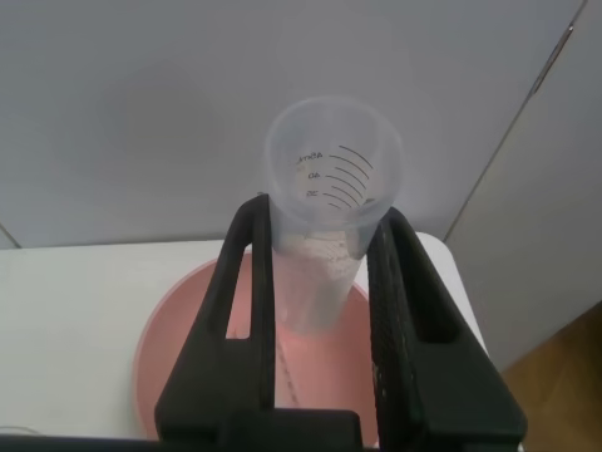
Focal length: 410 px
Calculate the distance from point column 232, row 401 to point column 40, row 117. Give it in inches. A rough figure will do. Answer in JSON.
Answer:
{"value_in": 10}
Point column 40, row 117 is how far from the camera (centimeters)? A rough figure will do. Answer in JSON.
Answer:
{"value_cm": 25}
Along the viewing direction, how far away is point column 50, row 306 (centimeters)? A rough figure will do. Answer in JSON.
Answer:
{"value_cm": 32}
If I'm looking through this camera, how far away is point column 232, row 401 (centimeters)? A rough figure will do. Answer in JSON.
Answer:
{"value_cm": 7}
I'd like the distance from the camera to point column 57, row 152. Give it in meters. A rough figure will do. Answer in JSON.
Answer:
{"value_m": 0.27}
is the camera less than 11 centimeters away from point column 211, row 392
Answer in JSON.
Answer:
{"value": true}
